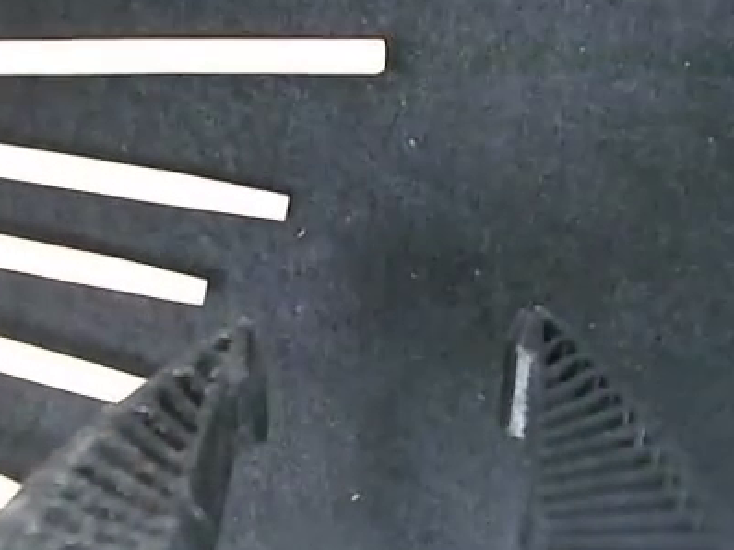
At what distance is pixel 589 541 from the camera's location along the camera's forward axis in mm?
90

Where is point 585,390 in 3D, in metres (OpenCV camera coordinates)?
(0.028, 0.015, 0.112)

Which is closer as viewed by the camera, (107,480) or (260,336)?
(107,480)

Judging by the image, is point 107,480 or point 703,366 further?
point 703,366

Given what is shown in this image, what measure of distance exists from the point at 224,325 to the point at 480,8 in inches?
2.91

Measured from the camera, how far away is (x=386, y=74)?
5.91 inches

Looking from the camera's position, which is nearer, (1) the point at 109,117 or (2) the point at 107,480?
(2) the point at 107,480

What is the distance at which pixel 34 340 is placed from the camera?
0.15 m

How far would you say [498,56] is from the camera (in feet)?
0.49

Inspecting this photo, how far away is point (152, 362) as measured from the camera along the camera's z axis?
0.504ft

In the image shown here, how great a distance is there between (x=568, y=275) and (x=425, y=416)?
0.04m

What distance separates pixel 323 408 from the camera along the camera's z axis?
0.16m

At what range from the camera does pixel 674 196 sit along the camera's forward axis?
155 mm

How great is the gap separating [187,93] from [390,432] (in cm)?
7.3

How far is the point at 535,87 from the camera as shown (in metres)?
0.15

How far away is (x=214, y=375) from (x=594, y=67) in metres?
0.09

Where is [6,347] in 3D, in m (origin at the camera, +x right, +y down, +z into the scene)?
(-0.066, 0.013, 0.152)

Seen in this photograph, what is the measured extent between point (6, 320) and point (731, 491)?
0.14 m

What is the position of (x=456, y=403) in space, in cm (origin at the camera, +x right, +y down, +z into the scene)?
(1.7, 2.4, 15.8)

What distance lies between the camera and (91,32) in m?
0.15
